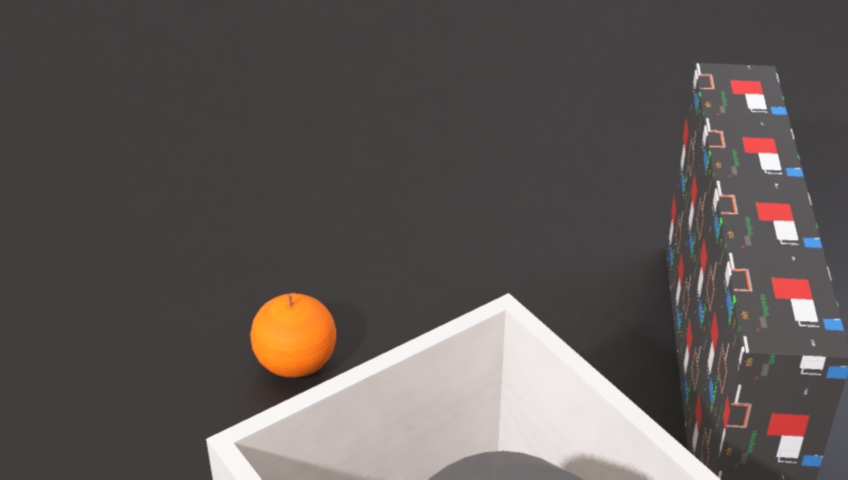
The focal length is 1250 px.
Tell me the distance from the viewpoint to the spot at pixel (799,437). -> 73.1 centimetres
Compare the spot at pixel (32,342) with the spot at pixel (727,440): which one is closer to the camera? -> The spot at pixel (727,440)
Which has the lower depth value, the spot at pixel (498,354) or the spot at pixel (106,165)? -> The spot at pixel (498,354)
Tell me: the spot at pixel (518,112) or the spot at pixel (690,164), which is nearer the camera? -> The spot at pixel (690,164)
